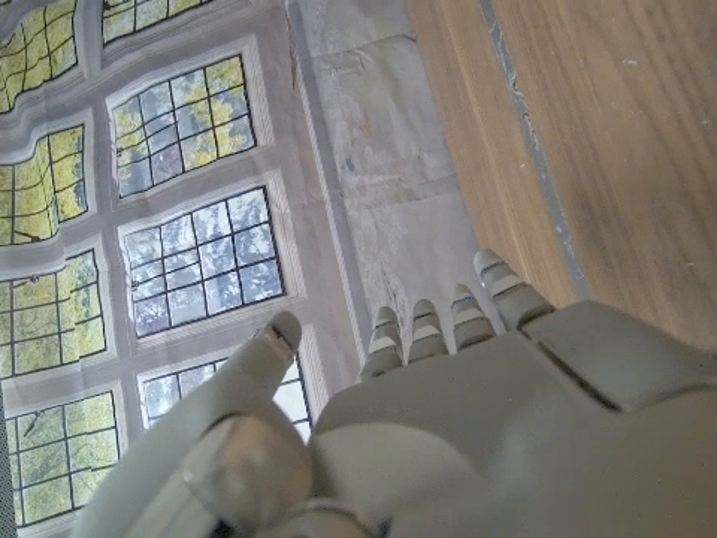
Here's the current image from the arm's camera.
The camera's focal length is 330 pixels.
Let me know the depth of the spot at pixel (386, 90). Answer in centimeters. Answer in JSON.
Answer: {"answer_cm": 54.2}
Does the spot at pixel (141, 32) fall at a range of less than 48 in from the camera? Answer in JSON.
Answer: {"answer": true}
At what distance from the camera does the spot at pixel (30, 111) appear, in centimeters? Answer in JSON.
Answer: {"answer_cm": 70.8}
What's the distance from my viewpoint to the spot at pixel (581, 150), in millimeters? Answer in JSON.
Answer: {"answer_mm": 186}
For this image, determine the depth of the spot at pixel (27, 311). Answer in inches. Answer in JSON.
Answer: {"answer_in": 25.5}
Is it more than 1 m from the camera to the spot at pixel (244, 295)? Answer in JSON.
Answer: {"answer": false}
